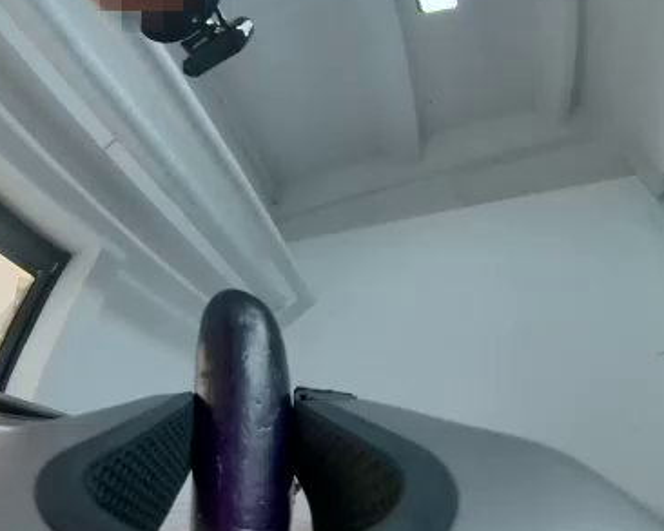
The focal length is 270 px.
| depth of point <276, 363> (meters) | 0.11 |
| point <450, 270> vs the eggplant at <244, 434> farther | point <450, 270> |
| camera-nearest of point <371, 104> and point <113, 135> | point <113, 135> |
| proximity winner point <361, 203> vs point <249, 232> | point <249, 232> |
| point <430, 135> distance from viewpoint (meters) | 2.57 |
